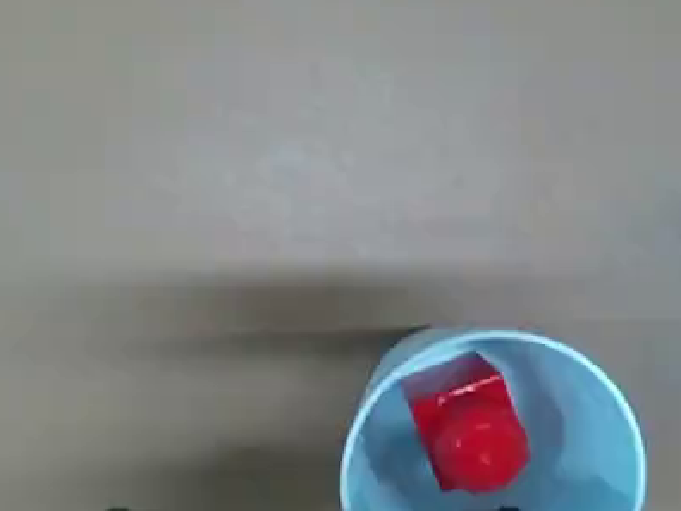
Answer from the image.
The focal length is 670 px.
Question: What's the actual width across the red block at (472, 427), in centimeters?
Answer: 3.0cm

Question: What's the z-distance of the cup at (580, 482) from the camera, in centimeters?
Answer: 19.0cm

